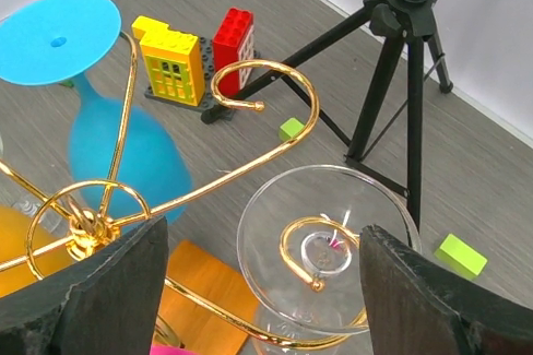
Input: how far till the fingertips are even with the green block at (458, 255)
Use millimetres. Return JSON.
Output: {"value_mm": 190}
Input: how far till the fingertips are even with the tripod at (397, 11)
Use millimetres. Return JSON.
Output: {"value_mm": 261}
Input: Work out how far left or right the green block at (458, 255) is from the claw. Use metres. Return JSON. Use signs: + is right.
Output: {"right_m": 0.216}
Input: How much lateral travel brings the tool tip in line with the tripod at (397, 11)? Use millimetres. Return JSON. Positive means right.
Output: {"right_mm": 105}
